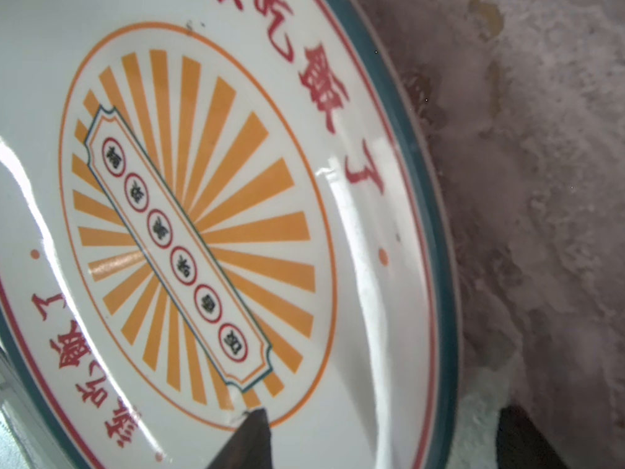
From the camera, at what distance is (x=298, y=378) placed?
12.8 cm

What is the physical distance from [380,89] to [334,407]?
85 mm

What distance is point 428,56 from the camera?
0.084m

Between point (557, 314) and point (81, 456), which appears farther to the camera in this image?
point (81, 456)

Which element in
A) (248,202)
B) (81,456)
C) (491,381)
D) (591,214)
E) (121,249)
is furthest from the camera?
(81,456)

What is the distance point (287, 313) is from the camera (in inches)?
4.90

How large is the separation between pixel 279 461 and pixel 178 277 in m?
0.064

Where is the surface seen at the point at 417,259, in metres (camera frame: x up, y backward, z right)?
(-0.004, -0.078, 0.020)

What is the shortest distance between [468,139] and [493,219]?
17 mm

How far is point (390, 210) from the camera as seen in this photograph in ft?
0.267

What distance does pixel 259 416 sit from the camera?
0.312ft

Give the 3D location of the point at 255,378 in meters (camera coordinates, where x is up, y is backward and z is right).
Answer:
(-0.042, -0.140, -0.016)

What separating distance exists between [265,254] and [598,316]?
0.275ft

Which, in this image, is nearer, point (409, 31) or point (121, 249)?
point (409, 31)

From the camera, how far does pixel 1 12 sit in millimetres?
144

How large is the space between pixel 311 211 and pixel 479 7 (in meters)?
0.059

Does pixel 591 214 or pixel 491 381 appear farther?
pixel 491 381

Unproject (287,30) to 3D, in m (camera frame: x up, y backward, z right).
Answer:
(0.040, -0.086, -0.005)

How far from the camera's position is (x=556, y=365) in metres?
0.087

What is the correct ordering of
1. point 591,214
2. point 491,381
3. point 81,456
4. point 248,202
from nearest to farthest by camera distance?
1. point 591,214
2. point 491,381
3. point 248,202
4. point 81,456

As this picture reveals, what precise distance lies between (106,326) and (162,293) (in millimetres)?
39

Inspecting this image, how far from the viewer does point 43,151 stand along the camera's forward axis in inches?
6.69

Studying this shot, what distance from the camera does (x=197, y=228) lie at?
0.137m
